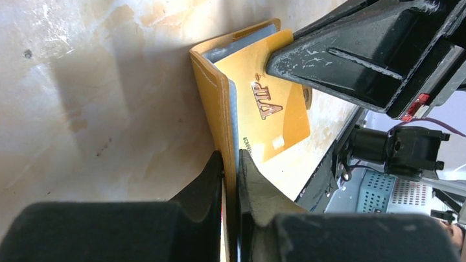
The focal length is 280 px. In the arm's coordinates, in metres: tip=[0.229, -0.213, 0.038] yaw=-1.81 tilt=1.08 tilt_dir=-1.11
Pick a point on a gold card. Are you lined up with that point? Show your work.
Gold card: at (272, 116)
Spot straight below the gripper: (194, 145)
Error right in the picture ≈ 0.042 m
Error up in the picture ≈ 0.013 m
Picture right, in the arm's axes = (cos(yaw), sin(yaw)) = (cos(-1.81), sin(-1.81)) = (-0.237, -0.972)
Picture up, in the arm's axes = (-sin(yaw), cos(yaw)) = (0.972, -0.237)
Move = error right × picture right + error up × picture up = 0.042 × (-0.237, -0.972) + 0.013 × (0.972, -0.237) = (0.003, -0.044) m
Goal = tip + move = (0.229, -0.213) + (0.003, -0.044) = (0.232, -0.257) m
Length of the move = √(0.003² + (-0.044)²) = 0.044 m
Lined up (within 0.02 m)? 0.044 ≥ 0.02, so no
